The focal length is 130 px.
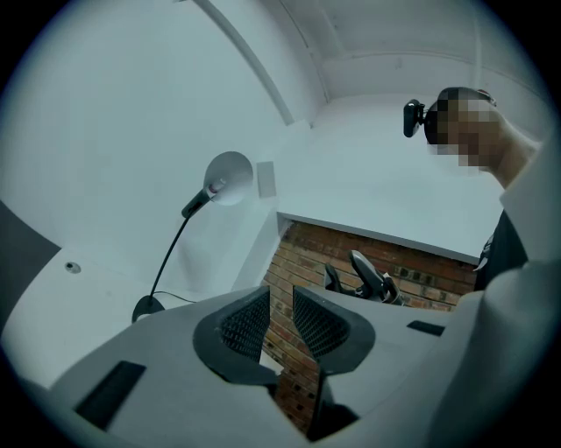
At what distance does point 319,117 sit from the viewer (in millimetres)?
1070

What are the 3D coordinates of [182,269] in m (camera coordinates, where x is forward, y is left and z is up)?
(0.544, 0.469, -0.223)

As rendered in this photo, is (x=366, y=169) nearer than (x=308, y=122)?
Yes

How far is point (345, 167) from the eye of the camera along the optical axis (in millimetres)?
663

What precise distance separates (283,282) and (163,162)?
80.2cm

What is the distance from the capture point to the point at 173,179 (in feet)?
1.480

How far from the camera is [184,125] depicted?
41.4 cm

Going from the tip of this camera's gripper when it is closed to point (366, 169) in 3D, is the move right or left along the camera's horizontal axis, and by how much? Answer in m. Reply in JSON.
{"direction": "right", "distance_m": 0.453}

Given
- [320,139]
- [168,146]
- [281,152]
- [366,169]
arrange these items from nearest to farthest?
[168,146], [366,169], [281,152], [320,139]

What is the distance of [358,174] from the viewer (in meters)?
0.607

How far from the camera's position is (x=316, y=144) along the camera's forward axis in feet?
2.878

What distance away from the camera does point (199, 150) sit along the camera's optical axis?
19.64 inches

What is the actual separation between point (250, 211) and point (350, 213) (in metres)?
0.557

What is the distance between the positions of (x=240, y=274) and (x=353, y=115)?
147.6 centimetres

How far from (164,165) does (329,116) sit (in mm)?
1349

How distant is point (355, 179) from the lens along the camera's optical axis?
0.602 m

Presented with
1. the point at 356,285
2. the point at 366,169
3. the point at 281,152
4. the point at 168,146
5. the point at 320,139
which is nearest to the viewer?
the point at 168,146

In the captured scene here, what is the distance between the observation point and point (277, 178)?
723 mm

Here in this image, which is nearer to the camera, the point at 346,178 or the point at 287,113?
the point at 346,178

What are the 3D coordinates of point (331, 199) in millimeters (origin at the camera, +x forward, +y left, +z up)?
(626, -262, 122)

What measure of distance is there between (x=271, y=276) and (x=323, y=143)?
0.981 m

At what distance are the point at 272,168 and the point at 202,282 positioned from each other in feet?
2.425

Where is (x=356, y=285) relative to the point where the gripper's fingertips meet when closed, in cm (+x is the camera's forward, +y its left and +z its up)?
(40.4, -34.0, -22.7)

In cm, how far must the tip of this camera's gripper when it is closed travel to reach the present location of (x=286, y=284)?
63.3

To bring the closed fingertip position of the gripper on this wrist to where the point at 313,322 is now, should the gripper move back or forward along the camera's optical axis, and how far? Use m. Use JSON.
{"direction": "back", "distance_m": 0.030}

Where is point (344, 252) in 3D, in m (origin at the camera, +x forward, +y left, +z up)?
(0.608, -0.326, -0.143)

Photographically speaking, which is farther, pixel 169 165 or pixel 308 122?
pixel 308 122
